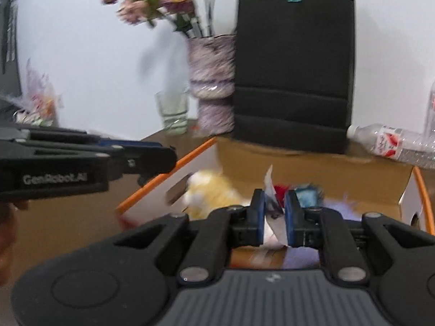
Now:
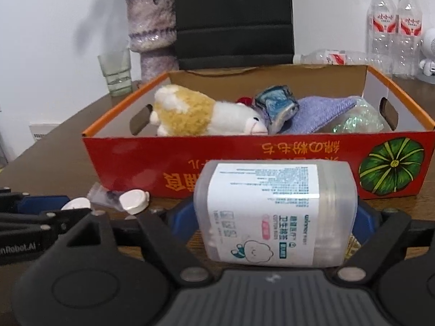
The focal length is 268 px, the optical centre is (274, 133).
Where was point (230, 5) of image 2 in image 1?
[288, 69]
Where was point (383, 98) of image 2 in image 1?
[415, 215]
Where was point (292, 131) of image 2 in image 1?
hidden
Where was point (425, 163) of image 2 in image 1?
hidden
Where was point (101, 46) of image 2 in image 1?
[164, 77]
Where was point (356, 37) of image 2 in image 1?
[416, 112]
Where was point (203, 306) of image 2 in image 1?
on the gripper
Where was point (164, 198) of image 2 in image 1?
hidden
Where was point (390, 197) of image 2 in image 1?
out of view
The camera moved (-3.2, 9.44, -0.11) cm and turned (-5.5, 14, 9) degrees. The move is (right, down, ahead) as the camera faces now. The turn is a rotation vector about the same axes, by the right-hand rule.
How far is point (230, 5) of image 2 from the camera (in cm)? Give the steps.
Same point in image 1: (288, 69)
Lens distortion: too large to triangulate
Depth ≈ 51.1 cm
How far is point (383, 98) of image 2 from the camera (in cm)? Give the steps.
Same point in image 1: (415, 215)
Lens distortion: too large to triangulate
Depth ≈ 33.8 cm
